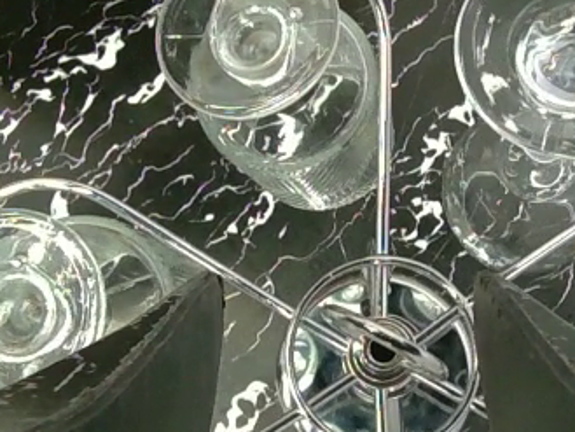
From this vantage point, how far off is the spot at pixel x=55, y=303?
19.2 cm.
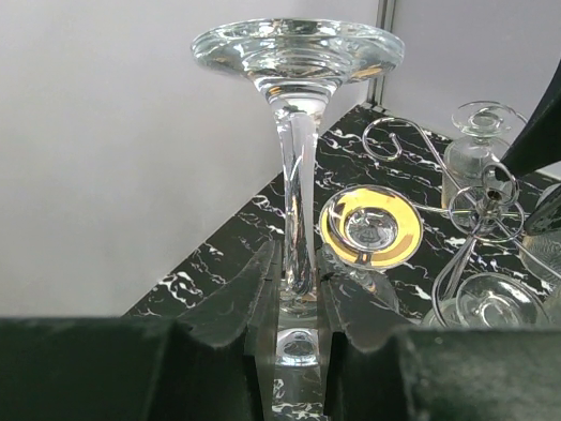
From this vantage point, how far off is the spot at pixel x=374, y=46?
12.9 cm.
